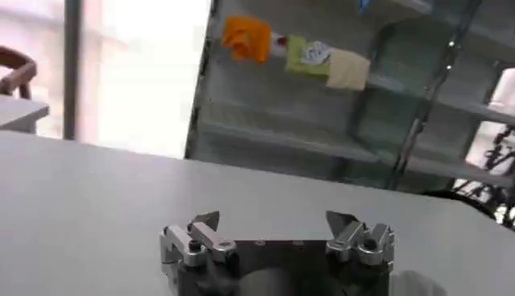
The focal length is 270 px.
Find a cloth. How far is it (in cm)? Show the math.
Location: (245, 30)
Edges: (223, 35), (270, 41)
Size in pixels = sqrt((270 - 223)**2 + (41 - 35)**2) = 47 px
Actual size ~ 17.8 cm
Depth = focal length * actual size / size in pixels = 270 * 17.8 / 47 = 102.3 cm
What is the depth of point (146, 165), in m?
0.502
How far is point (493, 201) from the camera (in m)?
1.861
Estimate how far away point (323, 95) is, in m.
1.542
